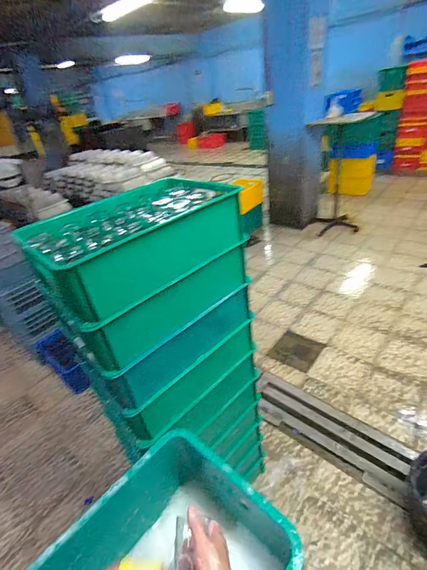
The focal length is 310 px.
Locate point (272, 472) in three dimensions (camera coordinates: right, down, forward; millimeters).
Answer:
(294, 926, 1507)

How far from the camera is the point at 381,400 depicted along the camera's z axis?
1.739m

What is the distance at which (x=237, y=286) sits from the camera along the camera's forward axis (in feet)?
2.857

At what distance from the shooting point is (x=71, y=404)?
2017 mm

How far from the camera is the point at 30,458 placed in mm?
1769

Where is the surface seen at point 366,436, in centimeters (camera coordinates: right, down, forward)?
(77.8, 77.4, 155.7)

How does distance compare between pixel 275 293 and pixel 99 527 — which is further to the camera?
pixel 275 293

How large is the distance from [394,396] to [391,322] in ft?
2.030

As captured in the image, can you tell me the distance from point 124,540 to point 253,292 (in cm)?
235.5

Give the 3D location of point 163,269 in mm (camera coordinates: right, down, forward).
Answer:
(-120, -37, 728)

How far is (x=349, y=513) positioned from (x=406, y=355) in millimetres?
1066

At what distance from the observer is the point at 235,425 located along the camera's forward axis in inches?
44.12

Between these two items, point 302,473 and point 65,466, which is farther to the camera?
point 65,466

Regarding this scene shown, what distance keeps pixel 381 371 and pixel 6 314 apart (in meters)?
2.575

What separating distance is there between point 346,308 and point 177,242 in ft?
7.170

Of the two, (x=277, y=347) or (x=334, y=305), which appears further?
(x=334, y=305)

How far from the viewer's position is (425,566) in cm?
117.4

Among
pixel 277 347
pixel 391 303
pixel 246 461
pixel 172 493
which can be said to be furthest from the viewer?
pixel 391 303

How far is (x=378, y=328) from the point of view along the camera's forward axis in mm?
2202

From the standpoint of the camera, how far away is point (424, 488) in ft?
4.202

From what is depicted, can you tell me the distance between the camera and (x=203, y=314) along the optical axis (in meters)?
0.835

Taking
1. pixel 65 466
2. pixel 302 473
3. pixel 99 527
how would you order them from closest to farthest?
pixel 99 527 < pixel 302 473 < pixel 65 466

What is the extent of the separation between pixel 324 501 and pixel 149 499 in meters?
0.992
